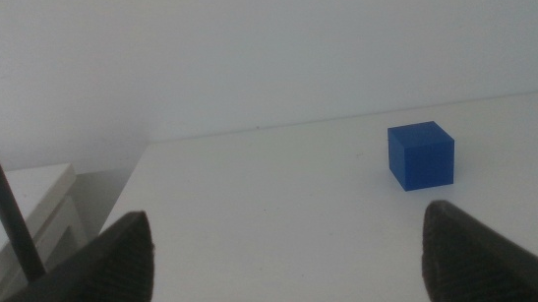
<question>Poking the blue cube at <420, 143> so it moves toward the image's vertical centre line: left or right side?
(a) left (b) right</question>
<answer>(b)</answer>
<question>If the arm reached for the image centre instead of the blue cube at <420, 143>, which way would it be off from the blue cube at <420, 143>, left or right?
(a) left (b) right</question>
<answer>(a)</answer>
